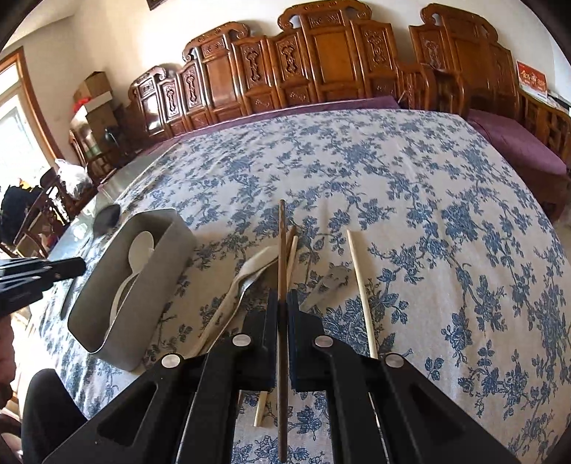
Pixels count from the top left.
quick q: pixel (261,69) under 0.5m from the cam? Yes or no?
No.
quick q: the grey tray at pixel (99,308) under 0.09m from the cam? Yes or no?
No.
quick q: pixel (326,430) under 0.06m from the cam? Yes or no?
No.
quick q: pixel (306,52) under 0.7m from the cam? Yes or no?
No.
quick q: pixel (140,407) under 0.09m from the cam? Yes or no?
Yes.
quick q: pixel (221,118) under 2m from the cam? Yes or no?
Yes.
